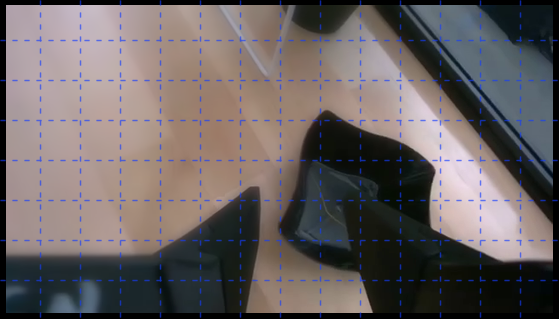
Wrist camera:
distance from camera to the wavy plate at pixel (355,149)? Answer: 17.8 cm
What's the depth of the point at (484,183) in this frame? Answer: 23.2 cm
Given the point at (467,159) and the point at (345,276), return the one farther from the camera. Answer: The point at (467,159)
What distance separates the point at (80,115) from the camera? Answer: 16.6 cm
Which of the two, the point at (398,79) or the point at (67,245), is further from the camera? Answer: The point at (398,79)
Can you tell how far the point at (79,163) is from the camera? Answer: 15.5 cm
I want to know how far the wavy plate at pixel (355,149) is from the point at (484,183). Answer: 13.8 cm
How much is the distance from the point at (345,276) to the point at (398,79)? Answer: 18.4 cm
